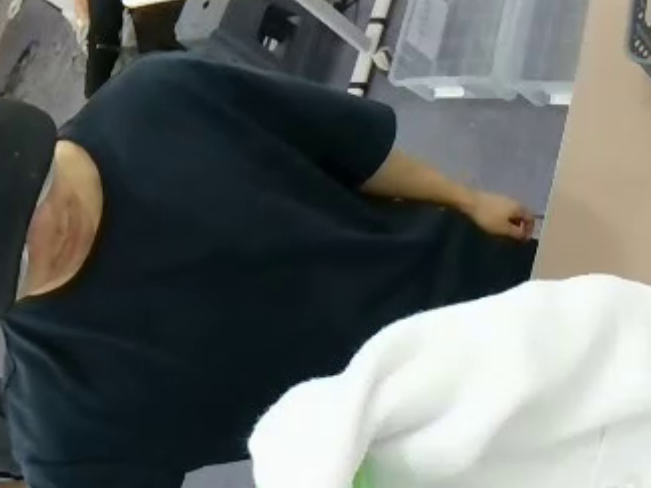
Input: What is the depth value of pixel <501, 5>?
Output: ~2.02 m
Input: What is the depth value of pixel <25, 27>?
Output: ~4.68 m
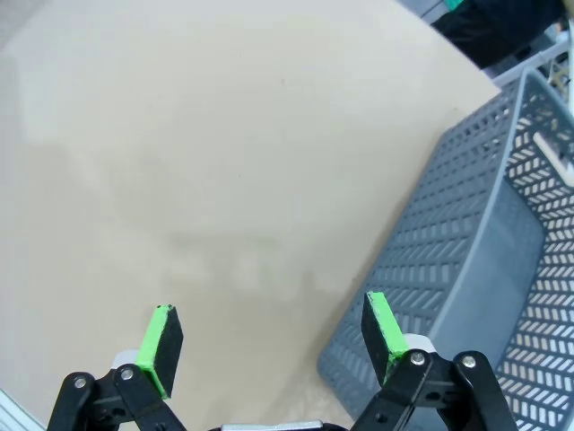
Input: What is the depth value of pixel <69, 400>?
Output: ~0.07 m
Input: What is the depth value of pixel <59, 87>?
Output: ~0.23 m
